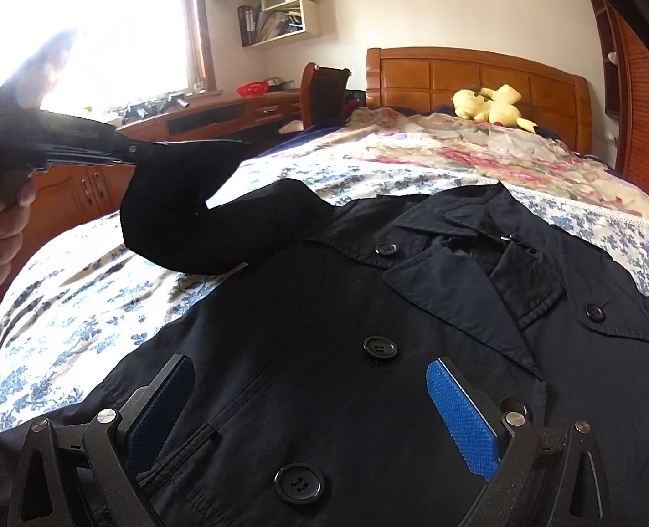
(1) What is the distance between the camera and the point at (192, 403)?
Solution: 14.0 cm
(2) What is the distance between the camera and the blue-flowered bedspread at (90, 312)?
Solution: 23.1 cm
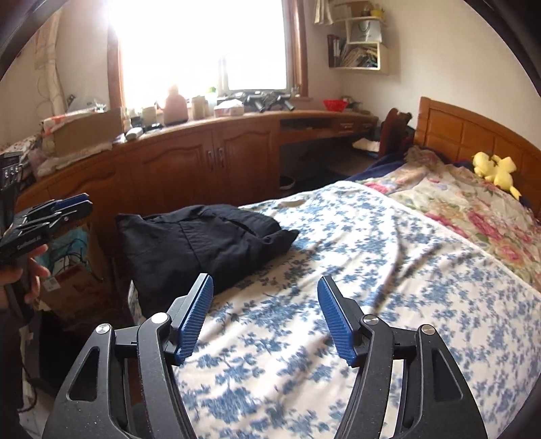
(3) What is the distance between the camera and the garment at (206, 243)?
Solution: 38.3 cm
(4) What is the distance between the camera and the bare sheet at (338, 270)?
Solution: 41.0 cm
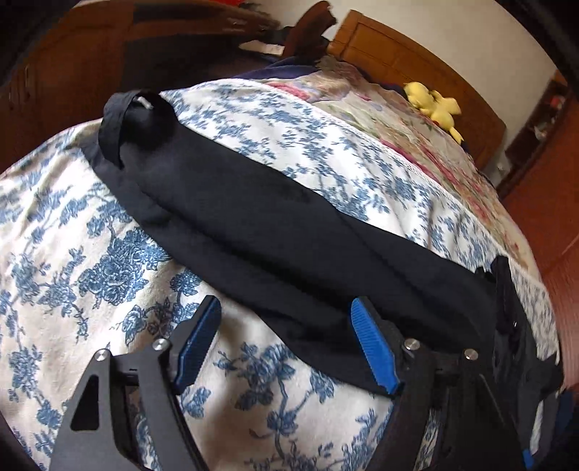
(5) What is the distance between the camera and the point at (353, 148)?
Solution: 26.4 cm
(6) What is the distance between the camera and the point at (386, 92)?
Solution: 91.9 cm
